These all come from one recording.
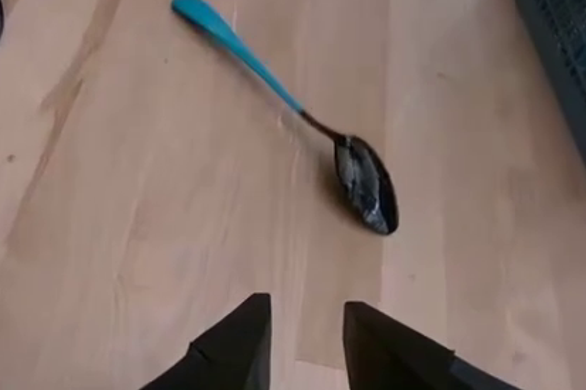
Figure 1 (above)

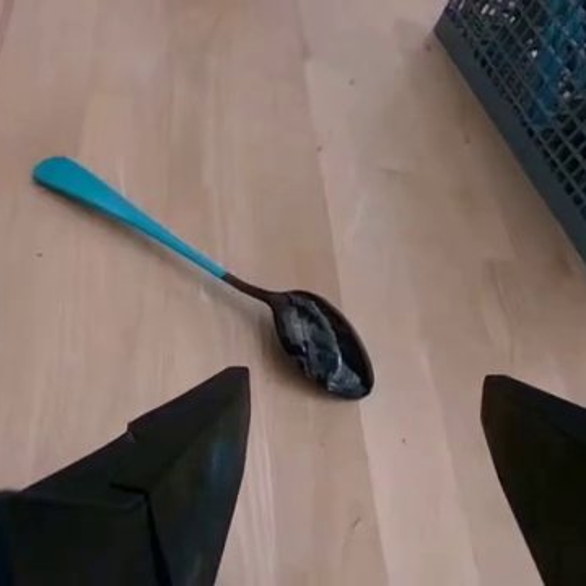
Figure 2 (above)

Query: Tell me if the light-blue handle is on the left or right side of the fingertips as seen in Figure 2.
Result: left
